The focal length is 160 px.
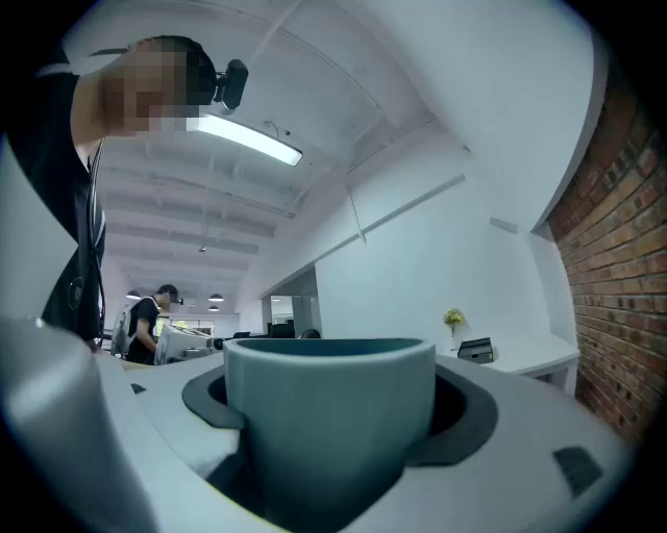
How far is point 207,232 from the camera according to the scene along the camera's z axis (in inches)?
134.17

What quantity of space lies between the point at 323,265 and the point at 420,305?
4.892 feet

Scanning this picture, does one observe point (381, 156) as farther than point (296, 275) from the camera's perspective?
No

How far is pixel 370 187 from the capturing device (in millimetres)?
1800

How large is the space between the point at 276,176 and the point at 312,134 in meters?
1.039

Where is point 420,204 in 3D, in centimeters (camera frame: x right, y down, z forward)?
(85.3, -62.9, 138.6)

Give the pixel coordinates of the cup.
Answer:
[328,415]

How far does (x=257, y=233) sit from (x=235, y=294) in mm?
3280

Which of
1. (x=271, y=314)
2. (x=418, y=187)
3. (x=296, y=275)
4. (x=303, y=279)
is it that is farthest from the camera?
(x=271, y=314)

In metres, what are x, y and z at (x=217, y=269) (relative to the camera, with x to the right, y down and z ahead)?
(-4.216, 0.051, 4.883)

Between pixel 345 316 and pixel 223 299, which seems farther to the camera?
pixel 223 299

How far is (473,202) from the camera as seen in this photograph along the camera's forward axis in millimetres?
1016

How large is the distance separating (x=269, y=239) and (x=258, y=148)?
3152 millimetres

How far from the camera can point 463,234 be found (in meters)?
1.079

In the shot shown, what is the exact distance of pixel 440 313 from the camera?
3.772ft

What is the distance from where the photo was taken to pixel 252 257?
17.244ft

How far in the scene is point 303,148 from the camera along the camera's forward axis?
1.889 metres

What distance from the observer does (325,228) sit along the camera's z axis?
7.739ft
